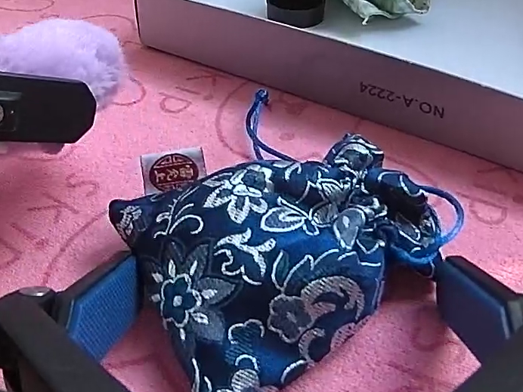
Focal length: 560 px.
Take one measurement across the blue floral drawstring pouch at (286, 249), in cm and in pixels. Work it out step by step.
Actual size ~ 5.4 cm
Endpoints: (225, 167), (352, 337)
Size in the image = sqrt((352 - 225)**2 + (337 - 167)**2) = 212 px
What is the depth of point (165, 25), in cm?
27.9
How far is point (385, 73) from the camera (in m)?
0.223
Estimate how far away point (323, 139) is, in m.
0.230
